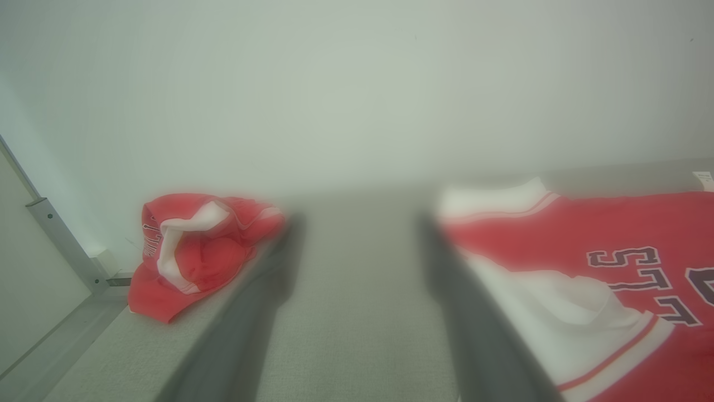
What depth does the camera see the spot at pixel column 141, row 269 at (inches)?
About 13.0 inches.

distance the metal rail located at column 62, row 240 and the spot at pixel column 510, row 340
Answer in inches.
About 42.0 inches.

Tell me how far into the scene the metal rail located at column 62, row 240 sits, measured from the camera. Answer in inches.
About 28.0 inches.

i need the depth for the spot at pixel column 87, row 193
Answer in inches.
About 29.7 inches.

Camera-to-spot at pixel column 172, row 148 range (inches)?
About 26.5 inches.

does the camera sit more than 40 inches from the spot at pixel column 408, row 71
No.

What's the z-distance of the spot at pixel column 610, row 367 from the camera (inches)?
About 6.9 inches.

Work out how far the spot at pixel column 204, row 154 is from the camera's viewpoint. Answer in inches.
About 26.5 inches.

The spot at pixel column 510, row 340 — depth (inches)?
About 2.5 inches.

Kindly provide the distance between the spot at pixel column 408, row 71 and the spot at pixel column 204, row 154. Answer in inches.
About 20.5 inches.

